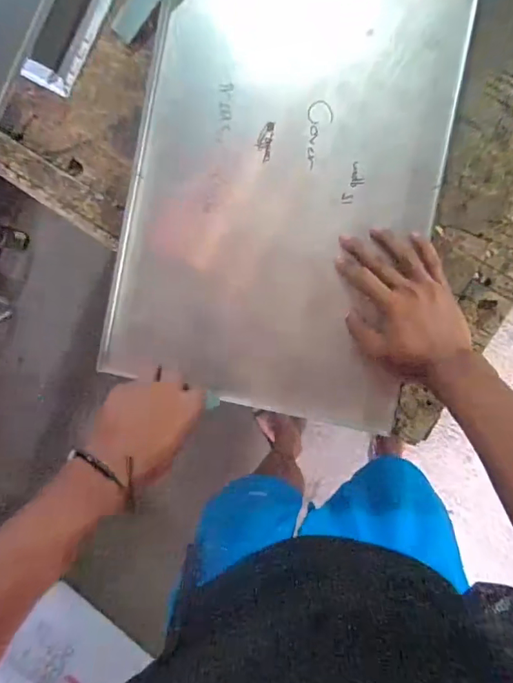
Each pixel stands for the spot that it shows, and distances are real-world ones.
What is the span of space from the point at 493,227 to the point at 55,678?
1.578 m

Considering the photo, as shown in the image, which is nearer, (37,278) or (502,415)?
(502,415)

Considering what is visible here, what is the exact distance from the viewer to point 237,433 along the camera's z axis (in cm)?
130.4

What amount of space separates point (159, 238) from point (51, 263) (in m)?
1.121

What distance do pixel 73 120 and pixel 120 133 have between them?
0.212 ft

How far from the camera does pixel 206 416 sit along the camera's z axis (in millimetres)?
1313

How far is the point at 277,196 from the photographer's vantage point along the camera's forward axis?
53.4cm

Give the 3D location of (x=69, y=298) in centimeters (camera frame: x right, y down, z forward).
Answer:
(-62.8, -14.5, 159.5)

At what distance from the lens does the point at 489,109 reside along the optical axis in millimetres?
482

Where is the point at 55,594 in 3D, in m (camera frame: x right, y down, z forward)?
(-0.583, 0.737, 1.395)

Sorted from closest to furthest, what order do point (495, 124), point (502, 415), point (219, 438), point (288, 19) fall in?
point (502, 415) < point (495, 124) < point (288, 19) < point (219, 438)

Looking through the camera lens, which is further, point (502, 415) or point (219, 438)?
point (219, 438)

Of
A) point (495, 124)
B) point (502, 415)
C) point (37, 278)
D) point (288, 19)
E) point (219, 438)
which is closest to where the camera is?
point (502, 415)

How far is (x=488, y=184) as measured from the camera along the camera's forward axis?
1.590 feet

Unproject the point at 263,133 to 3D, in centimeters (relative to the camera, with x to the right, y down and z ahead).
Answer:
(0.8, -23.9, 53.5)

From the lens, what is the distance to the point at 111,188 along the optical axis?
1.920 ft

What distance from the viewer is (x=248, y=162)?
541 millimetres

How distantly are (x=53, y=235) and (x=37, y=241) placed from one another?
0.163 ft

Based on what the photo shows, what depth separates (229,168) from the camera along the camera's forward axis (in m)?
0.546

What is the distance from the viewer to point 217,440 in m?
1.332

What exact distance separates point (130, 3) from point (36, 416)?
4.693 ft

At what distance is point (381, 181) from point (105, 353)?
1.246ft

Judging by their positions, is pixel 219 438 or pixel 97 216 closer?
pixel 97 216
